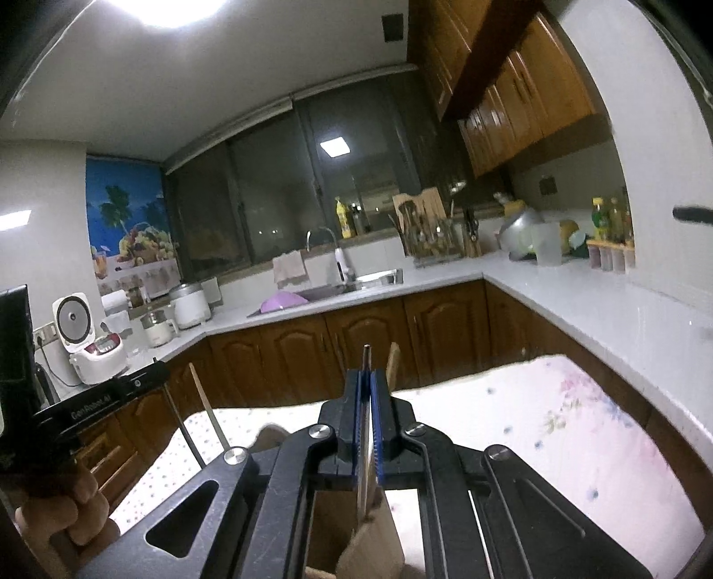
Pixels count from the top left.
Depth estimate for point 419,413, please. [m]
0.40

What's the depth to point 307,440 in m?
0.07

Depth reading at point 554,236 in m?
0.80

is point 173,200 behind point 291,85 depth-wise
yes

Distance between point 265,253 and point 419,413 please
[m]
1.79

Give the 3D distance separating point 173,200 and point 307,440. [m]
2.61

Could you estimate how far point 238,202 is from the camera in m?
1.84

